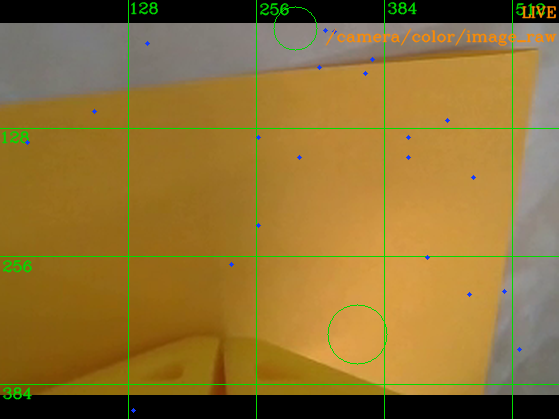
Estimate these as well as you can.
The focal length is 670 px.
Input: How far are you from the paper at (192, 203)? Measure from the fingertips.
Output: 2.7 centimeters
